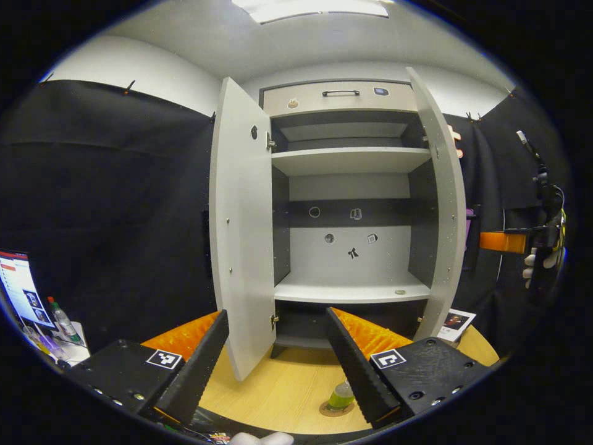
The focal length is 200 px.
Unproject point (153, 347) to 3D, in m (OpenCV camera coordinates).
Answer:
(-0.079, 0.080, 0.068)

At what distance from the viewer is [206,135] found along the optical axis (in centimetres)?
101.3

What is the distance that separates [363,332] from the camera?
105 millimetres

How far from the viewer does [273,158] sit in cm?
51.1

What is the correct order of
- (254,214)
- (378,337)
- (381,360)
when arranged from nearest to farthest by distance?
(381,360) → (378,337) → (254,214)

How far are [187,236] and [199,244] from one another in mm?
93

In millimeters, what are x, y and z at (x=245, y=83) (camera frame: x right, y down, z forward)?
(-472, -1591, 1480)

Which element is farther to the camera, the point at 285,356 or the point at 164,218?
the point at 164,218

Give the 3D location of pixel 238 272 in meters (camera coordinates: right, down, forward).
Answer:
(-0.104, 0.104, 0.342)

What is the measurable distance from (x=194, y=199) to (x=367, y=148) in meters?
0.902

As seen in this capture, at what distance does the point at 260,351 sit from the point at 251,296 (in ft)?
0.654

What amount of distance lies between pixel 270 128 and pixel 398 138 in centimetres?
49.9

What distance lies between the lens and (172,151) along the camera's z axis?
0.824 m

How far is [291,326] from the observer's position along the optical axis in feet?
2.049

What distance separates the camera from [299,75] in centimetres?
136.1

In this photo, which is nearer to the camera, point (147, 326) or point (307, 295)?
point (307, 295)

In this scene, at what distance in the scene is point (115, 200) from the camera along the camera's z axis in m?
0.585

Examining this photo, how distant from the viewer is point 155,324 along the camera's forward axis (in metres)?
0.709

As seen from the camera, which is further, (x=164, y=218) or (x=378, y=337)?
(x=164, y=218)

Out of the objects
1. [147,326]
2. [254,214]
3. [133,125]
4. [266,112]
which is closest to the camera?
[254,214]

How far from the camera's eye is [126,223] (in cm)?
64.3

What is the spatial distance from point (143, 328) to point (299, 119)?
1.237 metres

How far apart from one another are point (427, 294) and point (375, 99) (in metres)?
0.632
